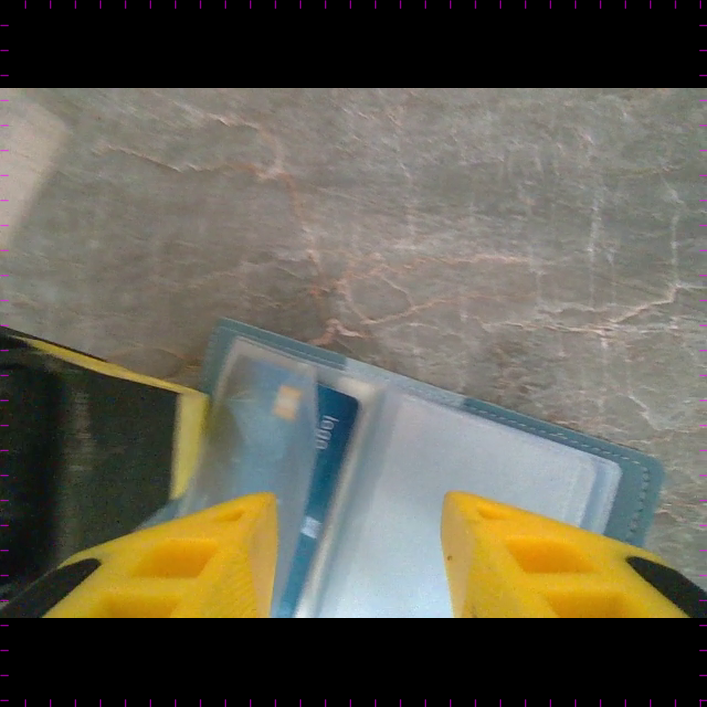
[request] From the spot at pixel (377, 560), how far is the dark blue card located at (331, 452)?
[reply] about 3.9 cm
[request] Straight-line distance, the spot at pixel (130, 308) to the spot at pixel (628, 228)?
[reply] about 19.0 cm
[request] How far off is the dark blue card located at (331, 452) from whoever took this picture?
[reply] about 15.2 cm
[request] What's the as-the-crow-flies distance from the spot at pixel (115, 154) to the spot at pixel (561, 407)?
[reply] about 21.1 cm
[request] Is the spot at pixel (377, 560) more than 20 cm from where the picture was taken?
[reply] no
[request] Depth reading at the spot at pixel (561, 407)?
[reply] about 13.2 cm
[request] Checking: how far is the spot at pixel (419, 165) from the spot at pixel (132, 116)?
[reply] about 13.5 cm
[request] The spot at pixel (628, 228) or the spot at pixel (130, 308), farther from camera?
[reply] the spot at pixel (130, 308)
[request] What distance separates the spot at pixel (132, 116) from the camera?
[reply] about 19.1 cm
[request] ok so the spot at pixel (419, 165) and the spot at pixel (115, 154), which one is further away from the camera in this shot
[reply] the spot at pixel (115, 154)
